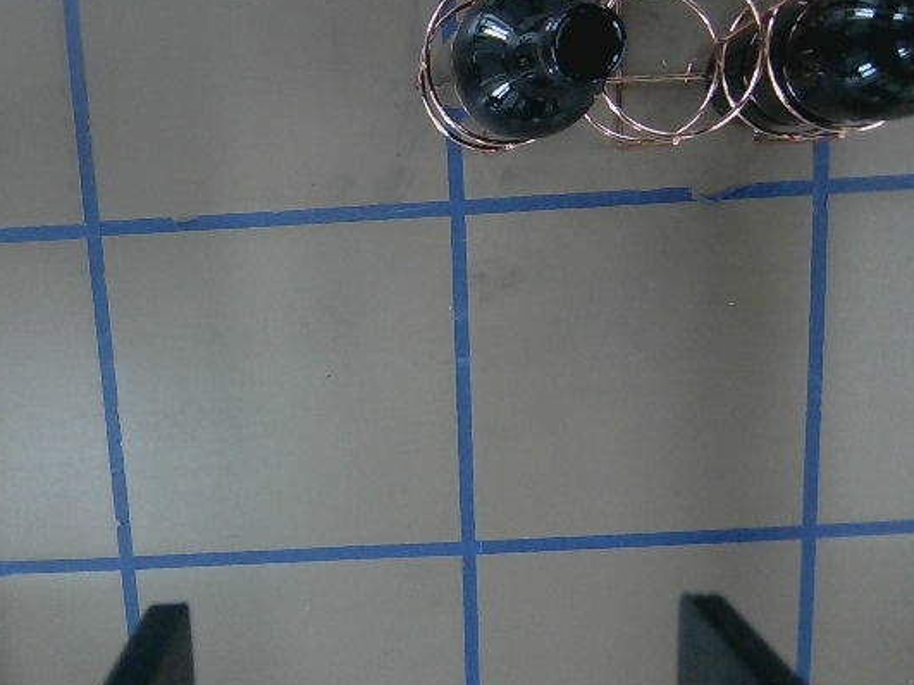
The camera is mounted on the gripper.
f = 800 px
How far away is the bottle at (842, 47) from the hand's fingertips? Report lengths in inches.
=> About 13.4 inches.
